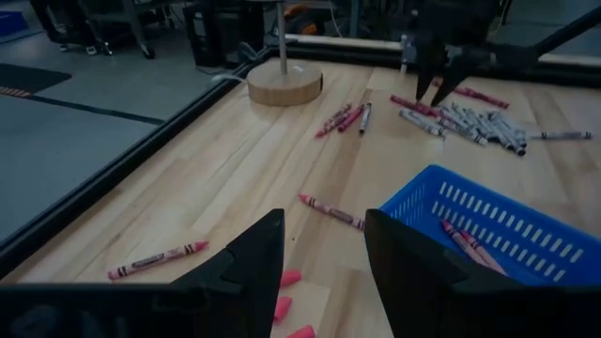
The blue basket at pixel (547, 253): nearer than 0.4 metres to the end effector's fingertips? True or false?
True
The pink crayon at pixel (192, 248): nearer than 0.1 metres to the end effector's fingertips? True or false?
False
